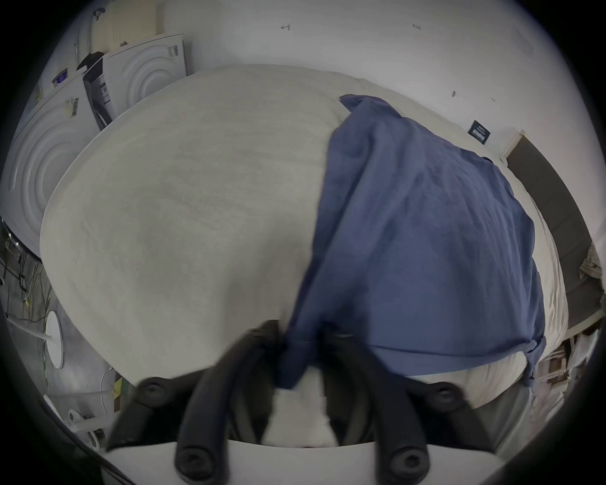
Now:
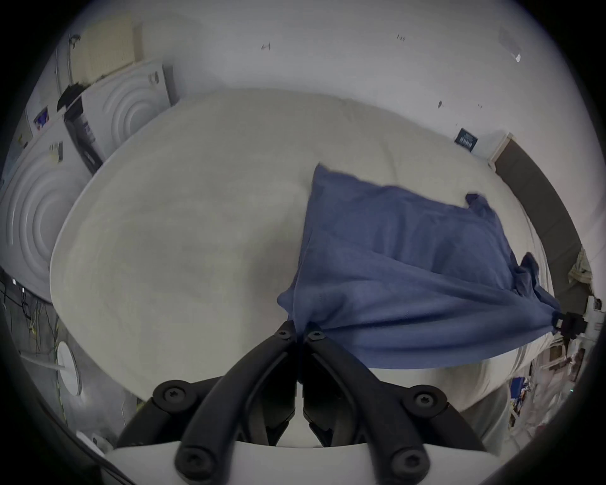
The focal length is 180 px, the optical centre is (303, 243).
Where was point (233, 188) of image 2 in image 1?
[239, 117]
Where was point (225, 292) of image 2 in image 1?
[209, 189]
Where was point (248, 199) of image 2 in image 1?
[253, 123]
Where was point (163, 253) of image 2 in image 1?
[154, 165]
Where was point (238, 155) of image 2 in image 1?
[248, 99]
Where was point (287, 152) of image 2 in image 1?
[297, 99]
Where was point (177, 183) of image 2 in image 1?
[184, 118]
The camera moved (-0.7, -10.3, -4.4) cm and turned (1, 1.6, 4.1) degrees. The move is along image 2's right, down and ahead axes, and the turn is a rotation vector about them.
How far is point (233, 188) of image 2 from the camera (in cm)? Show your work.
Match in image 1: (239, 117)
Lens distortion: too large to triangulate
Estimated depth ≈ 28.5 cm
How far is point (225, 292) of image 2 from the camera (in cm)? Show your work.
Match in image 1: (209, 189)
Lens distortion: too large to triangulate
Estimated depth ≈ 20.1 cm
